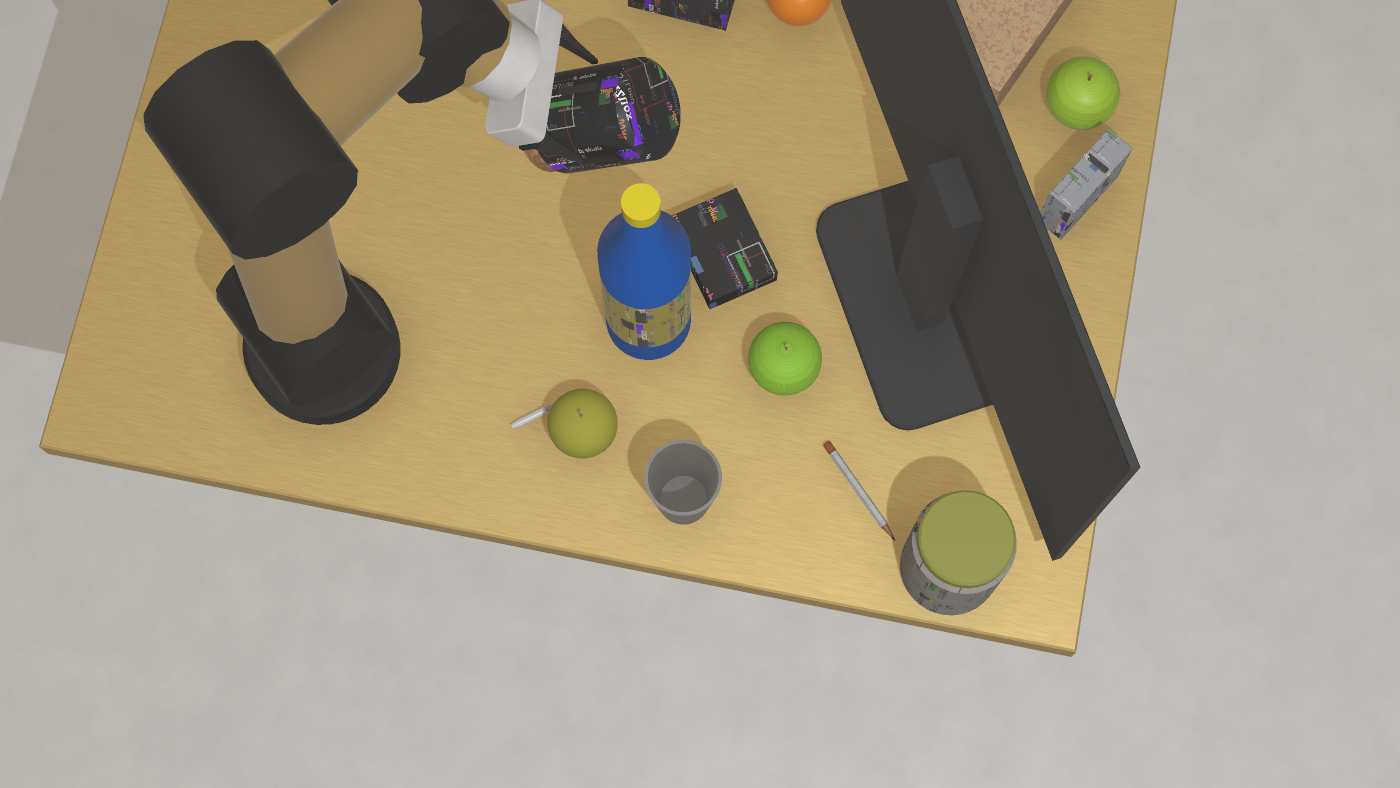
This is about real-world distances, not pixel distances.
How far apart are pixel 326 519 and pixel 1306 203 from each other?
50.48 inches

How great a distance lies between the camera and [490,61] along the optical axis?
1.685 meters

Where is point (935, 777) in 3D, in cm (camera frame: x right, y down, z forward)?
(27.6, 45.0, 252.3)

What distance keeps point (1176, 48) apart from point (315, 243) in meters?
1.511

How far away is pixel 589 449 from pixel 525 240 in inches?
8.56

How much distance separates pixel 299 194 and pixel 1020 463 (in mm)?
664

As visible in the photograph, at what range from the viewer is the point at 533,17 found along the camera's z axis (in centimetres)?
175.2

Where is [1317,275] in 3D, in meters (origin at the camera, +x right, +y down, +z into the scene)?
(0.771, -0.148, 2.687)

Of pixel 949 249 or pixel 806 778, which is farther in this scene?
pixel 806 778

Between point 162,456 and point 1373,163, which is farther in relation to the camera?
point 1373,163

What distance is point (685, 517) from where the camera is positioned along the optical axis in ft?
5.933

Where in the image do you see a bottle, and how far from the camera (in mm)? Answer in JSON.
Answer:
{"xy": [645, 276], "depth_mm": 1715}

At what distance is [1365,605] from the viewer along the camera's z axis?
8.458ft

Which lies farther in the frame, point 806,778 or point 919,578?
point 806,778

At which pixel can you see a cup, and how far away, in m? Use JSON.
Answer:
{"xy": [683, 480], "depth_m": 1.880}

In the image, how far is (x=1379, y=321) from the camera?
2.672 metres

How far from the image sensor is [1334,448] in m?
2.629

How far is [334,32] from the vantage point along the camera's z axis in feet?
5.069

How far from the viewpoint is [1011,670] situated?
255.6 cm
